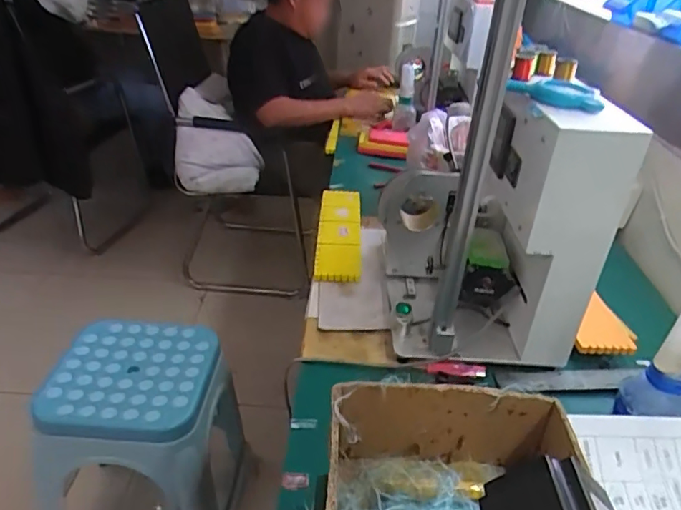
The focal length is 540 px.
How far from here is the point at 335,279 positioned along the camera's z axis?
0.915 metres

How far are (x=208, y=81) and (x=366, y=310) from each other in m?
1.533

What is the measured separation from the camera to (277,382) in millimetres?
1474

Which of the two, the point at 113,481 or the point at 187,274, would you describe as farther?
the point at 187,274

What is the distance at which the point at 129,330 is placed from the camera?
108.2cm

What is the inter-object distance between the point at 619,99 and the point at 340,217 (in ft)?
3.176

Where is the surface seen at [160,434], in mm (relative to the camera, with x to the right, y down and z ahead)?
(-293, 294, 871)

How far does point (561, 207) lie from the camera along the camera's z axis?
60.5 cm

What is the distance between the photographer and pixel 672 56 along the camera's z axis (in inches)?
55.62

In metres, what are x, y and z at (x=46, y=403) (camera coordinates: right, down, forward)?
(-0.491, 0.250, 0.897)

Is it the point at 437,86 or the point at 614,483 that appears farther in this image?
the point at 437,86

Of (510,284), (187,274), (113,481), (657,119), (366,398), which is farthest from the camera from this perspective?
(187,274)

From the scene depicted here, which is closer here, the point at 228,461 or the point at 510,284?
the point at 510,284

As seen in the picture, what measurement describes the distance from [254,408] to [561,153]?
48.62 inches

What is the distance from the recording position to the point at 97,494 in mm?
1179

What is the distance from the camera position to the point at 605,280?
796 millimetres

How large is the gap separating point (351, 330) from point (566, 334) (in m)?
0.296

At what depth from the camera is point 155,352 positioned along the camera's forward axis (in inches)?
40.56

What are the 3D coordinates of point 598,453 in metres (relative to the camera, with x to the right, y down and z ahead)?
(0.241, 0.187, 0.497)

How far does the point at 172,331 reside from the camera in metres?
1.071

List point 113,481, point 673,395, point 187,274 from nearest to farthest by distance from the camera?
point 673,395 → point 113,481 → point 187,274

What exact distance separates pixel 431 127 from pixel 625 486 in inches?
29.60

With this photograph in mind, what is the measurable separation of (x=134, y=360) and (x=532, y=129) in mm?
791
